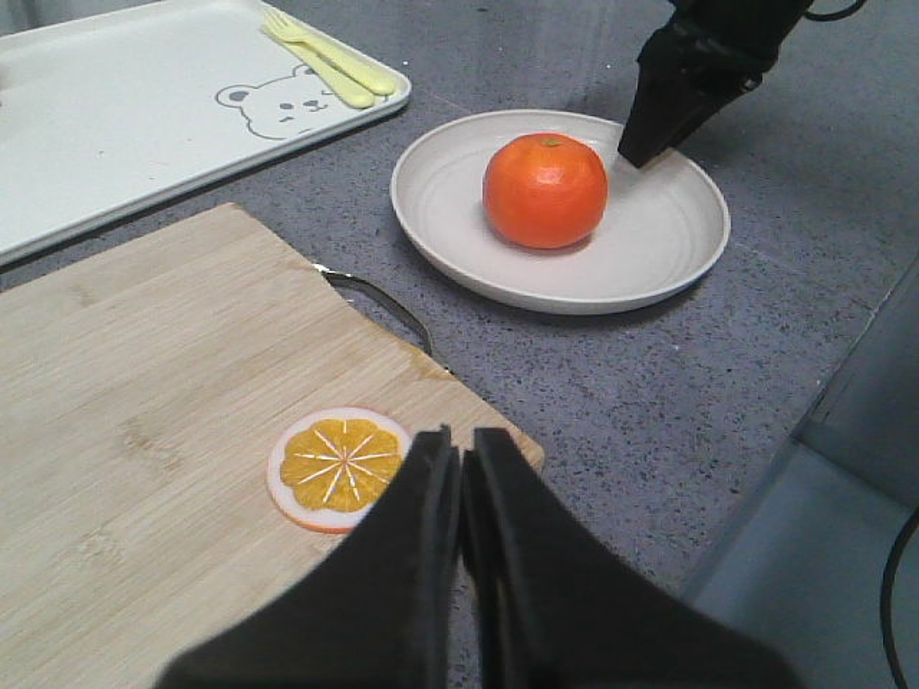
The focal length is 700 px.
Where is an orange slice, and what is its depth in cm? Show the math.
Pixel: (333, 462)
Edges: (292, 517), (372, 411)
Size in pixels = √((372 − 292)² + (517 − 411)²) = 133 px
Real size ≈ 5.5 cm
Depth = focal length × real size ÷ size in pixels = 700 × 5.5 ÷ 133 = 28.9 cm
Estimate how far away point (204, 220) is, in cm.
39.4
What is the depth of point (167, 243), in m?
0.38
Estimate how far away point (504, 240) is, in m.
0.43
